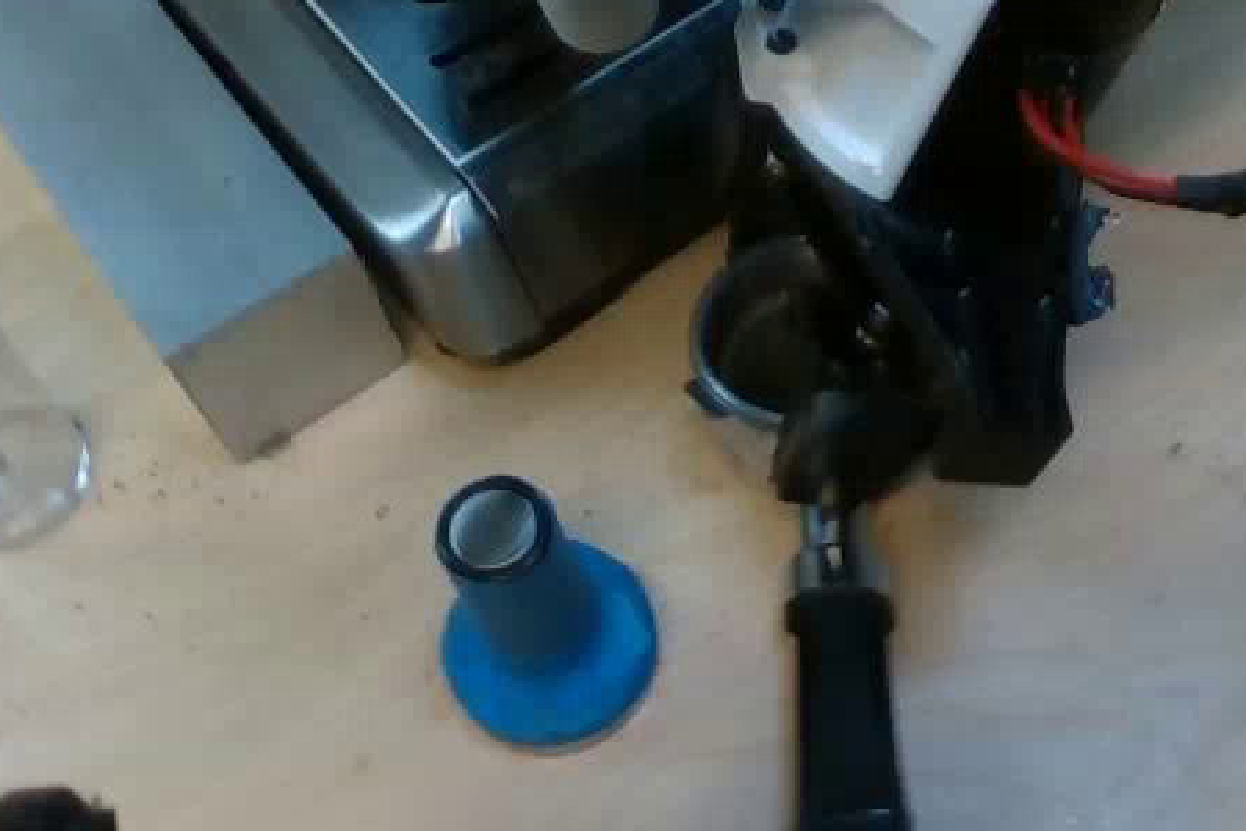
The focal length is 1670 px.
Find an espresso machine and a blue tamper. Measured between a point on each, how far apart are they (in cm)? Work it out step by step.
Espresso machine: at (402, 114), depth ≈ 40.6 cm
Blue tamper: at (538, 630), depth ≈ 35.7 cm
Difference in the image plane ≈ 12.7 cm
Depth difference = 40.6 − 35.7 = 4.9 cm
Distance = √(difference in the image plane² + depth difference²) = √(12.7² + 4.9²) = 13.6 cm
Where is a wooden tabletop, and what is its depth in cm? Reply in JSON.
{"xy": [1233, 508], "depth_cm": 40.7}
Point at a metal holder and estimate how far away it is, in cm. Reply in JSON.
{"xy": [748, 342], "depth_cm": 40.1}
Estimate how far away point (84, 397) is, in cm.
44.3
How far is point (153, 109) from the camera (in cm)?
41.8
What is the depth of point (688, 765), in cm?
38.7
